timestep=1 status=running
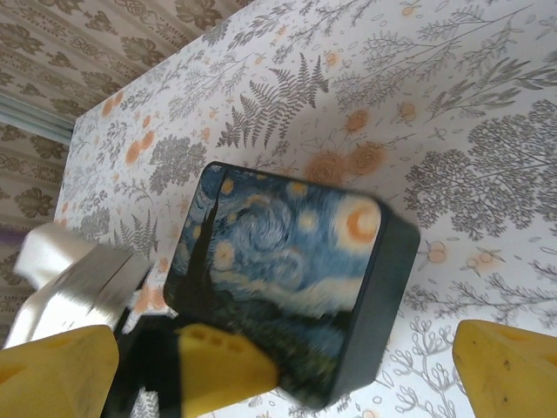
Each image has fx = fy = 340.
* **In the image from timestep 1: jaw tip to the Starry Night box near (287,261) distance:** 12.6 cm
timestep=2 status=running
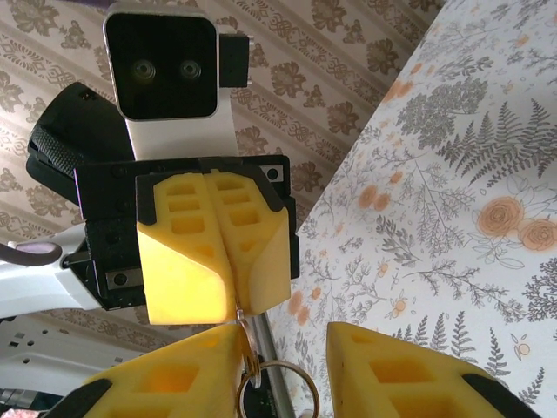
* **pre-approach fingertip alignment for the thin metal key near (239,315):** left by 1.2 cm and up by 0.6 cm
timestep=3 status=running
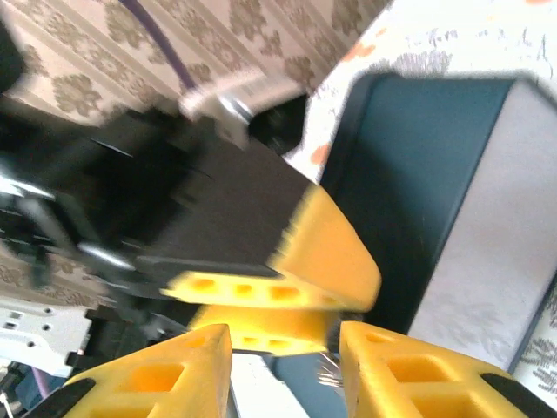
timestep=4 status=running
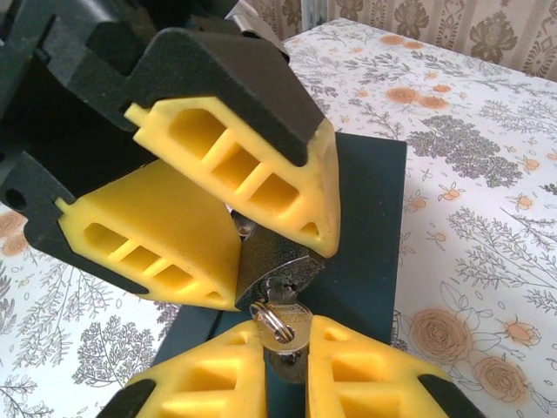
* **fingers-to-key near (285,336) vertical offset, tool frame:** up by 0.7 cm
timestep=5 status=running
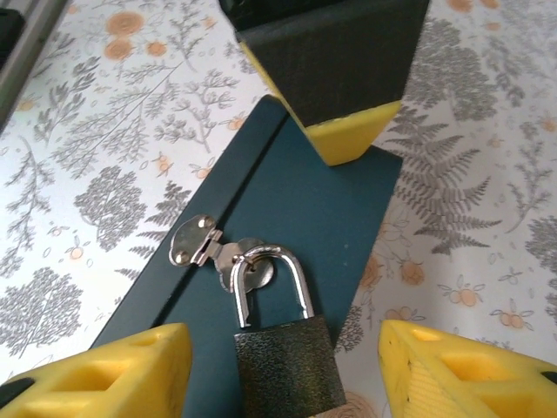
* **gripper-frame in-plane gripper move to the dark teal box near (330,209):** right by 2.0 cm and up by 1.1 cm
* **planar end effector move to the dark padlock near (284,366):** left by 0.0 cm and down by 1.4 cm
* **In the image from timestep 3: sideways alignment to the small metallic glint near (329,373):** right by 2.0 cm
